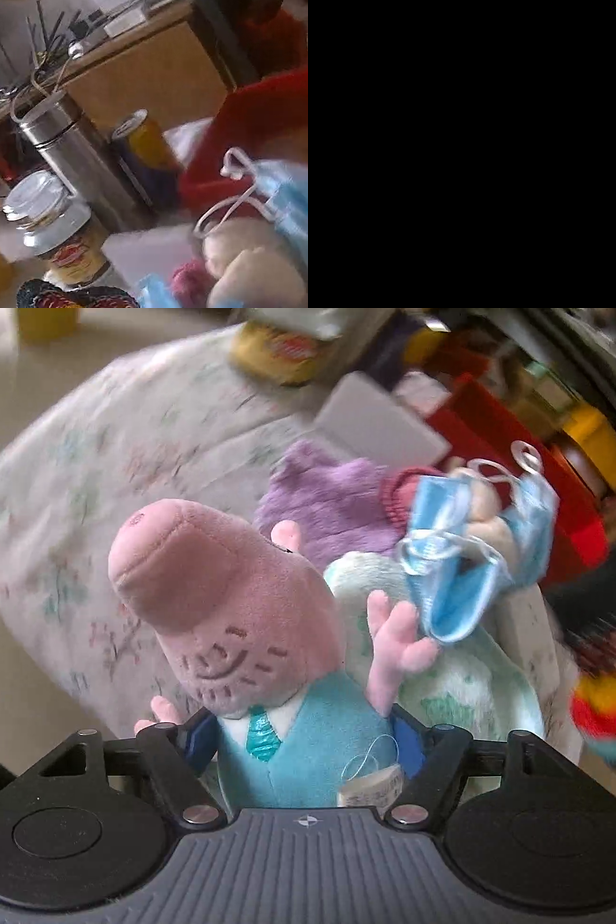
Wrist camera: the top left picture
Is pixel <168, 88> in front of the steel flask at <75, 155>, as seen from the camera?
No.

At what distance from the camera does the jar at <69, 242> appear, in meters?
About 0.419 m.

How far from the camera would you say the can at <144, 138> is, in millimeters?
About 454 mm.

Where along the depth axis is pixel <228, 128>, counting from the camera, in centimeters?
About 48.3 cm.

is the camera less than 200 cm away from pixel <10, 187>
Yes.

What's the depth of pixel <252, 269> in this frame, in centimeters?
About 27.2 cm.

